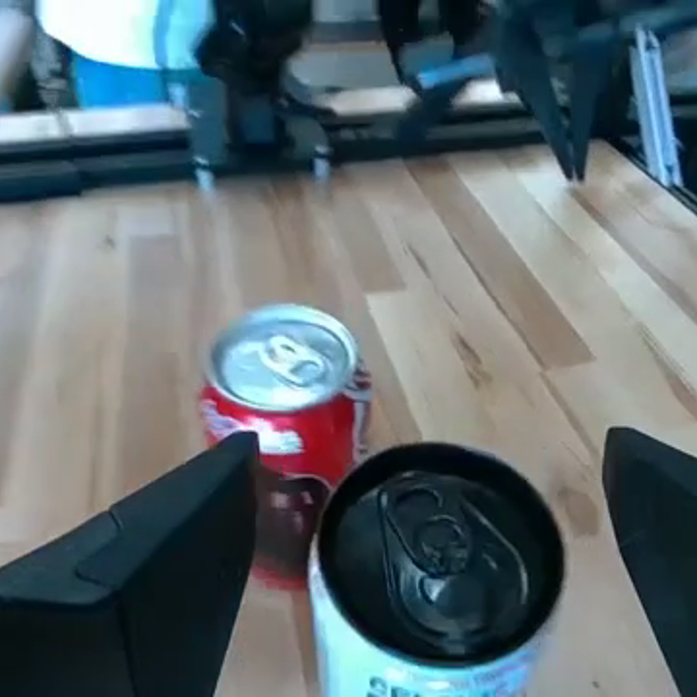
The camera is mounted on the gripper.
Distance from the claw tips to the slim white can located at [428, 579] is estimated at 3.1 cm.
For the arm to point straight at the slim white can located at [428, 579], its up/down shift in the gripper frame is 3.0 cm down.
